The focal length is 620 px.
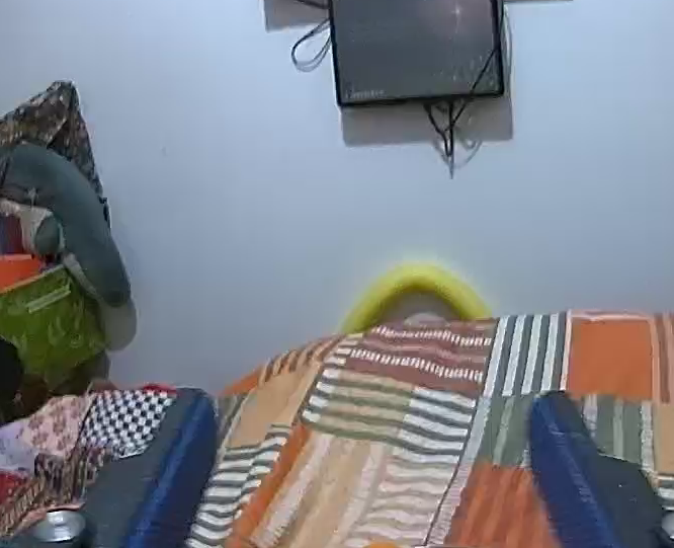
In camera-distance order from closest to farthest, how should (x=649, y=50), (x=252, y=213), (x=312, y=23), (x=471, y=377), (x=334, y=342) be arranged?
(x=471, y=377)
(x=334, y=342)
(x=649, y=50)
(x=312, y=23)
(x=252, y=213)

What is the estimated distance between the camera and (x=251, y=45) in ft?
5.00

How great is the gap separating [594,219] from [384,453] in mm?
976

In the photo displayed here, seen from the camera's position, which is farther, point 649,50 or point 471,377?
point 649,50

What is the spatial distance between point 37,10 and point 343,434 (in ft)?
5.56

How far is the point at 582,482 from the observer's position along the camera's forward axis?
85 mm

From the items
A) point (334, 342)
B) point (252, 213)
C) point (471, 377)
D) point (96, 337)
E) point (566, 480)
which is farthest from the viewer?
point (96, 337)

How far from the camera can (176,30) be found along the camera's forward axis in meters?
1.57

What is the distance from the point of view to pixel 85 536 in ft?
0.23

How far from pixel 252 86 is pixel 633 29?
3.129 feet

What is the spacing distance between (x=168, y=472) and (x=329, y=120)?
1.49 meters

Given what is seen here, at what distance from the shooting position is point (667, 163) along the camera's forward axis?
1.31 metres

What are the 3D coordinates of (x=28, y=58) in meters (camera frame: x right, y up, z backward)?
(-0.987, 0.671, -1.733)

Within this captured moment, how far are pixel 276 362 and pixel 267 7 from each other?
1.01m

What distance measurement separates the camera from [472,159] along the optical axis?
145.0 centimetres

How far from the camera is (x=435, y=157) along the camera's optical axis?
1475mm

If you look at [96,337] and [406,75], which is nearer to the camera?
[406,75]

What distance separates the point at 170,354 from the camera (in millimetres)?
1858

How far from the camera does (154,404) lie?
1.09 m

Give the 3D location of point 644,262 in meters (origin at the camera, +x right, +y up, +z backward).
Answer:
(0.744, 0.023, -1.394)

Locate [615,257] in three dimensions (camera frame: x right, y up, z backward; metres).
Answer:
(0.673, 0.036, -1.411)

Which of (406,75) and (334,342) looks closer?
(334,342)

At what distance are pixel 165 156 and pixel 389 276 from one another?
70.2 cm
